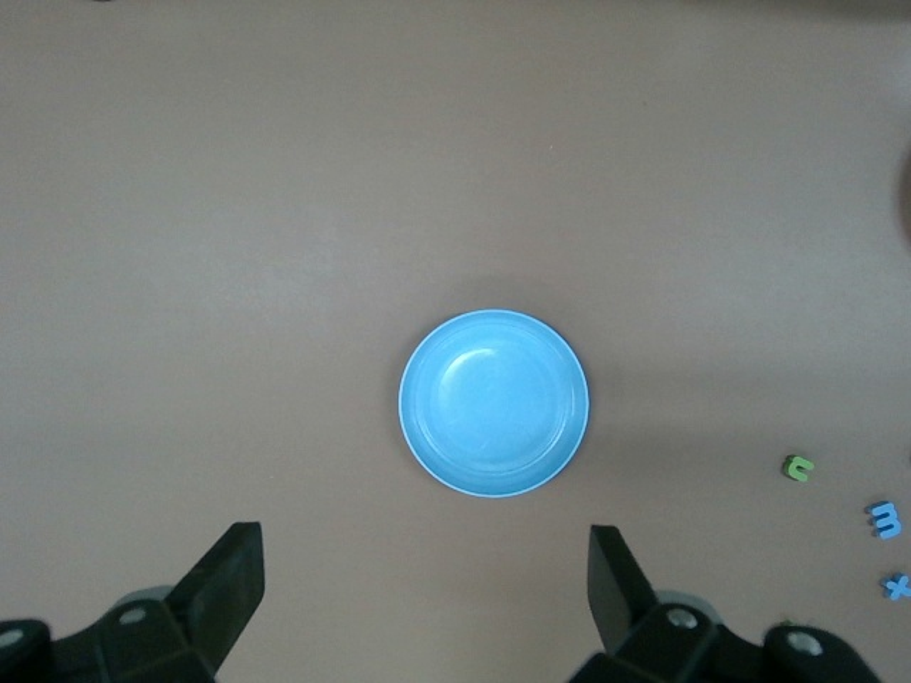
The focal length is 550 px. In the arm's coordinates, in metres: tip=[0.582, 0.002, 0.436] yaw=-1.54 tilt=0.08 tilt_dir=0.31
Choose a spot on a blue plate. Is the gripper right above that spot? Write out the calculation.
Blue plate: at (493, 404)
Where the gripper would land: (460, 398)
Gap right in the picture ≈ 0.035 m
Gap up in the picture ≈ -0.007 m
Picture right, in the arm's axes = (cos(yaw), sin(yaw)) = (cos(-1.54), sin(-1.54)) = (0.031, -1.000)
Picture up, in the arm's axes = (-sin(yaw), cos(yaw)) = (1.000, 0.031)
Move = gap right · picture right + gap up · picture up = 0.035 · (0.031, -1.000) + (-0.007) · (1.000, 0.031) = (-0.006, -0.035) m
Target = tip + move = (0.582, 0.002) + (-0.006, -0.035) = (0.576, -0.033) m
Length of the move = √((-0.006)² + (-0.035)²) = 0.036 m
Lined up (within 0.02 m)? 0.036 ≥ 0.02, so no
